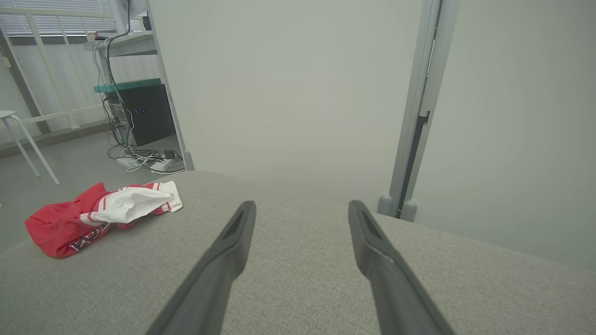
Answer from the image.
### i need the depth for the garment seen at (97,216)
35.0 centimeters.

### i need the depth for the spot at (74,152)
199.4 centimeters.

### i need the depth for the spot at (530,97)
45.4 centimeters.

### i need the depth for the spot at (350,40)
58.6 centimeters.

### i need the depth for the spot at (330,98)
67.6 centimeters.

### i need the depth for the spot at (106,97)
182.9 centimeters.

